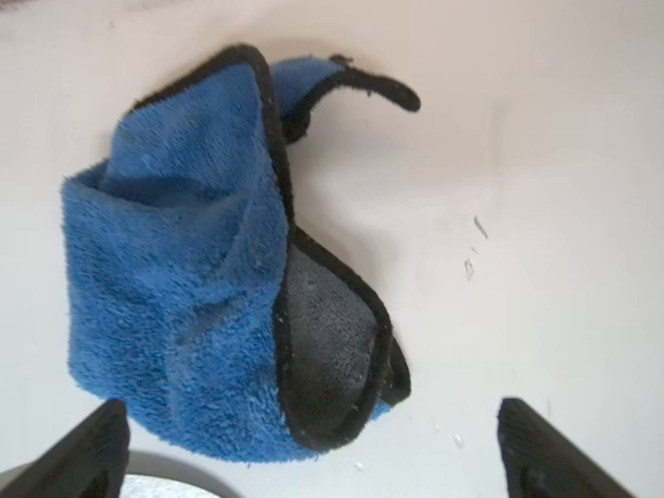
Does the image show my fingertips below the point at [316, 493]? No.
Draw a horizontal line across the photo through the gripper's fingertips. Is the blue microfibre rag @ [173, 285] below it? No.
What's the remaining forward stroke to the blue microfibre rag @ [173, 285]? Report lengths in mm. Roughly 66 mm.
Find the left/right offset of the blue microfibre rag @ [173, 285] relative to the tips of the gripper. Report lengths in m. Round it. About 0.06 m left.
